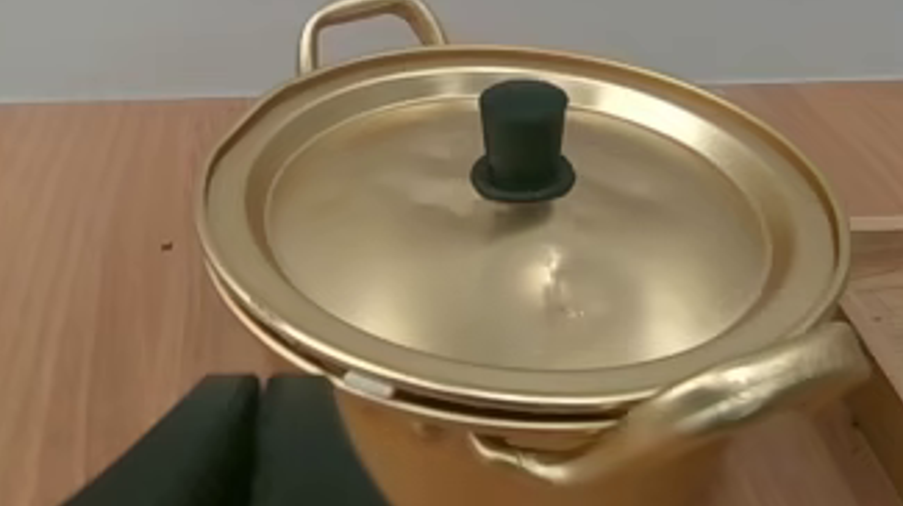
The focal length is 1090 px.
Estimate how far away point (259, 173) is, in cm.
29.9
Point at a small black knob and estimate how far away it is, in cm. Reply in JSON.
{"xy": [518, 137], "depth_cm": 27.0}
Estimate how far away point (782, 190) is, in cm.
29.1
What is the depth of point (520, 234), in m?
0.267
